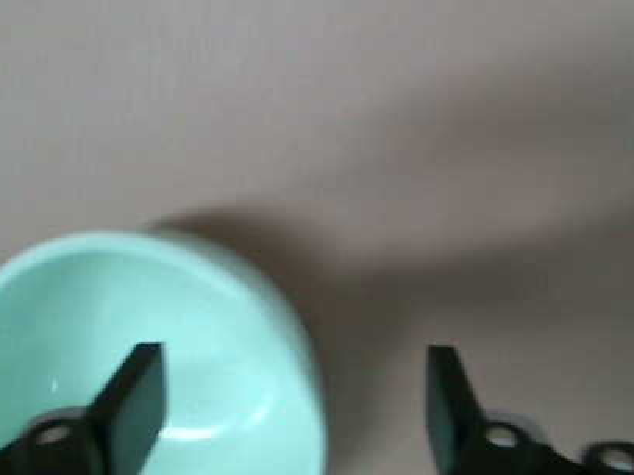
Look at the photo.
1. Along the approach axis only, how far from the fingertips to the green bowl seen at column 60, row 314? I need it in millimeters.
71 millimeters
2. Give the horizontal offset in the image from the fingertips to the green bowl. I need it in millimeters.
Left: 98 millimeters
